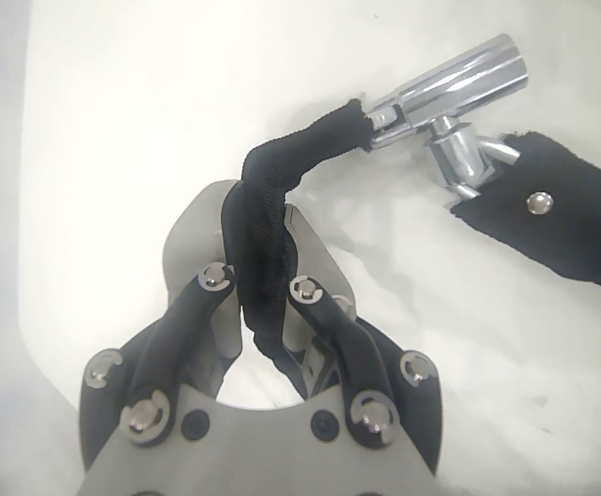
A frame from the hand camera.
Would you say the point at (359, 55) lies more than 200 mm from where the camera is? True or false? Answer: false
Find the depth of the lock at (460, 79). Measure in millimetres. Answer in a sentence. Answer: The lock at (460, 79) sits 97 mm from the camera.
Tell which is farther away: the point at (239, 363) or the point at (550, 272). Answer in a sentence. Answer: Out of the point at (239, 363) and the point at (550, 272), the one further from the camera is the point at (239, 363).
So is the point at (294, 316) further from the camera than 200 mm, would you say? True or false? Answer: false
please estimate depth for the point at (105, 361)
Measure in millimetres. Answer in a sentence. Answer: From the viewpoint of this photo, the point at (105, 361) is 73 mm away.
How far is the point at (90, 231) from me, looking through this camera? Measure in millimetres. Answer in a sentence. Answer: In this image, the depth of the point at (90, 231) is roughly 210 mm.
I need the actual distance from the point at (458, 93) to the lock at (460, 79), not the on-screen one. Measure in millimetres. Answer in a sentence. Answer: The Euclidean distance from the point at (458, 93) to the lock at (460, 79) measures 4 mm.
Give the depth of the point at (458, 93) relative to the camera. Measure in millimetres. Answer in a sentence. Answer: Seen from the camera, the point at (458, 93) lies at a depth of 98 mm.
